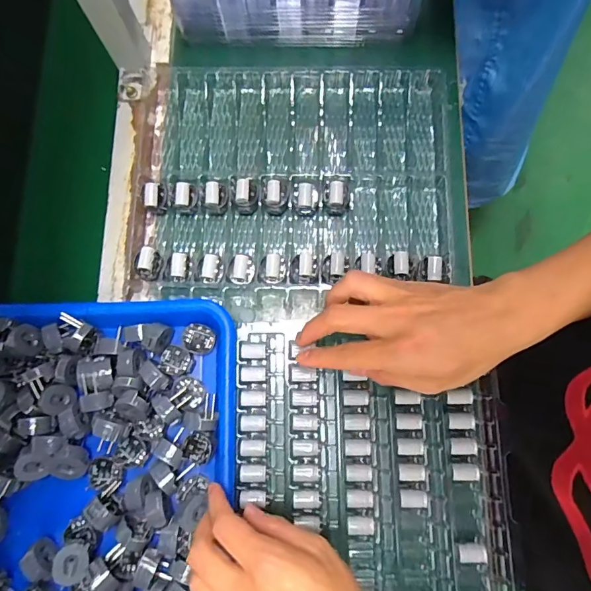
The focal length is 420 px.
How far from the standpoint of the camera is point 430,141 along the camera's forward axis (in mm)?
409

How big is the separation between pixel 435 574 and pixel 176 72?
0.501 m

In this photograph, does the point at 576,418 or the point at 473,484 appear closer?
the point at 576,418

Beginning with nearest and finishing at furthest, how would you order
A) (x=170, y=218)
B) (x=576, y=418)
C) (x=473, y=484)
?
(x=576, y=418), (x=473, y=484), (x=170, y=218)

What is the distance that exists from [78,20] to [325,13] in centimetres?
23.4

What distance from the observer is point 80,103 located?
0.457m

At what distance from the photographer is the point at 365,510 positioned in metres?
0.337

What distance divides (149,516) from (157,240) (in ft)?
0.771

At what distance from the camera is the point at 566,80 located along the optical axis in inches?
45.95

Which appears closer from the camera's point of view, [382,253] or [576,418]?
[576,418]

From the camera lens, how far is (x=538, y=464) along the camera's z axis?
320 millimetres

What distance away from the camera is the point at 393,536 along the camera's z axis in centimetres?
33.5

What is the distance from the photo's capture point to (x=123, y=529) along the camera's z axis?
32.5 centimetres

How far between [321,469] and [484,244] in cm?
102.1

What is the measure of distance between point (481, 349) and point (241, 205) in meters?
0.237

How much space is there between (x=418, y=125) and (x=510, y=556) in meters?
0.380

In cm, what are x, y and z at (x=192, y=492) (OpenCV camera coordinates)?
(-8.3, 15.9, 34.3)

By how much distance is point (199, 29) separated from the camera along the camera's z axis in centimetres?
42.3

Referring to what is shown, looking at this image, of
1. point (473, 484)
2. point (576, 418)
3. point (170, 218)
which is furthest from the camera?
point (170, 218)

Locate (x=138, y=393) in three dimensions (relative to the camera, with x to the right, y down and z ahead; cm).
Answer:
(-12.6, 7.8, 34.1)

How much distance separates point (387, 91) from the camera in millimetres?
420

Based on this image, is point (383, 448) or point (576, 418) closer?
point (576, 418)

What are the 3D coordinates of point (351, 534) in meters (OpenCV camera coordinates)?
(0.044, 0.188, 0.333)
